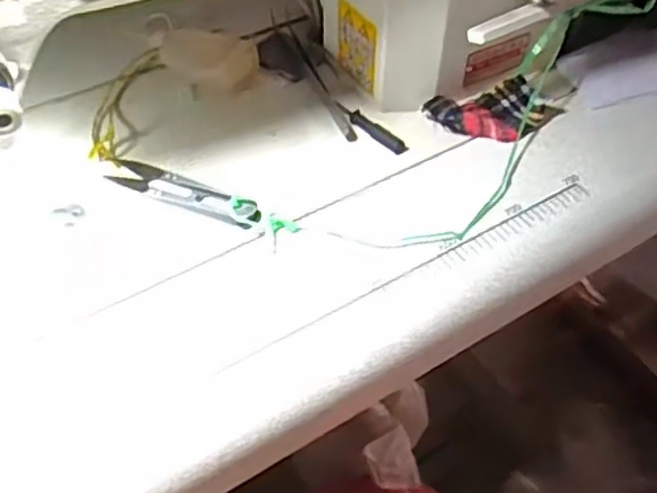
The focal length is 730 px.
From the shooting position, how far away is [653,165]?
0.460 m

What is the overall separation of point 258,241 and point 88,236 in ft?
0.312

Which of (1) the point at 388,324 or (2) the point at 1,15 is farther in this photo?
(1) the point at 388,324

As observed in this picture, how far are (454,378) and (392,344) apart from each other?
0.603 m

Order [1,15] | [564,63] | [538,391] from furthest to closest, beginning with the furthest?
[538,391] → [564,63] → [1,15]

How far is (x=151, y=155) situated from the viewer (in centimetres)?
45.8

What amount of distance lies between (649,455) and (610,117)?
2.105 feet

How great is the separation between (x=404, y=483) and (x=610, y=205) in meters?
0.246

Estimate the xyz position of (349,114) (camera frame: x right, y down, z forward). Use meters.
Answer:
(0.014, -0.086, 0.476)

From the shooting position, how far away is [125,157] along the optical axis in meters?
0.455

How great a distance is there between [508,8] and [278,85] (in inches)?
6.32

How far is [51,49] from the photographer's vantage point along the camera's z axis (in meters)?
0.506

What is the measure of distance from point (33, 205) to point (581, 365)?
0.837 m

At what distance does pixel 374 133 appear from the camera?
46.7 cm

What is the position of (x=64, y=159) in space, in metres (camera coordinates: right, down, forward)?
(-0.157, -0.052, 0.447)

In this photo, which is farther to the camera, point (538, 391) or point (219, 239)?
point (538, 391)

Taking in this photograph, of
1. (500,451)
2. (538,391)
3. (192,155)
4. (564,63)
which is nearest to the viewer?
(192,155)

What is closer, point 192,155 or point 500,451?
point 192,155

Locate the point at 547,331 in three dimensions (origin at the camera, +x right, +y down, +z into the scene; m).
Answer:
(0.327, 0.126, 1.075)

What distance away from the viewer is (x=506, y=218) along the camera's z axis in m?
0.425

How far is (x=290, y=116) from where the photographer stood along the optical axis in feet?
1.595

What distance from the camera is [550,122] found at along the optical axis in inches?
18.76

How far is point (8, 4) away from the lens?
1.011 ft
